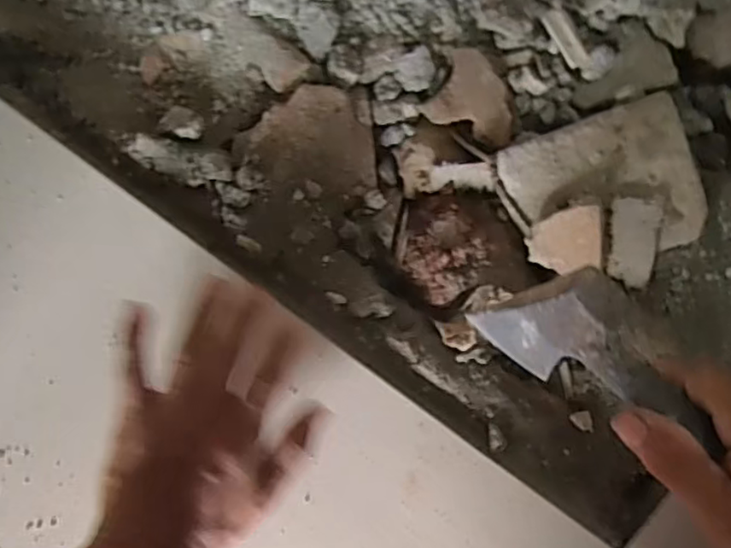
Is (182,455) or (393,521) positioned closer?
(182,455)

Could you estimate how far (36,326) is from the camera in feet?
1.365

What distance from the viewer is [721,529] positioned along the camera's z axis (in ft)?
0.854

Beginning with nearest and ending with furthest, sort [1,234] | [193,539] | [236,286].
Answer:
[193,539] < [236,286] < [1,234]

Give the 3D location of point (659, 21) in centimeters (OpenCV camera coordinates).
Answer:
(19.1, -16.4, 40.8)

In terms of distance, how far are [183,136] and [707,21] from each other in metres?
0.345

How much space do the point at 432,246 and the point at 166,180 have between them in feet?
0.577

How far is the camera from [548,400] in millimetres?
419

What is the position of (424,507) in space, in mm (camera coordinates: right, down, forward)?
(38, 147, 402)

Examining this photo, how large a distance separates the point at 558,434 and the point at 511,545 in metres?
0.076

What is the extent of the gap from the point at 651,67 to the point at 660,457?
26.5cm

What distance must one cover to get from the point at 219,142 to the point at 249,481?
0.214 metres

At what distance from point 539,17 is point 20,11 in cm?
33.9

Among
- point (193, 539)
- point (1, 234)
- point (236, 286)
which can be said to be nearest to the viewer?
point (193, 539)

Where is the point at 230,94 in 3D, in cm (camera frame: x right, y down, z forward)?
(-8.9, -11.9, 43.1)

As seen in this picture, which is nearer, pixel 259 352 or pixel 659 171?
pixel 259 352

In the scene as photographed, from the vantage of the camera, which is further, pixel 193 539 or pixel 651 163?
pixel 651 163

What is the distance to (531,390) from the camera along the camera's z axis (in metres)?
0.417

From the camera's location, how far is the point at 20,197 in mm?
410

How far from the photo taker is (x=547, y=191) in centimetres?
41.2

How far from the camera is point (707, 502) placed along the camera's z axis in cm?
26.4

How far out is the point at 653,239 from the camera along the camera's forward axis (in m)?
0.406

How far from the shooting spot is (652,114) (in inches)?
15.65
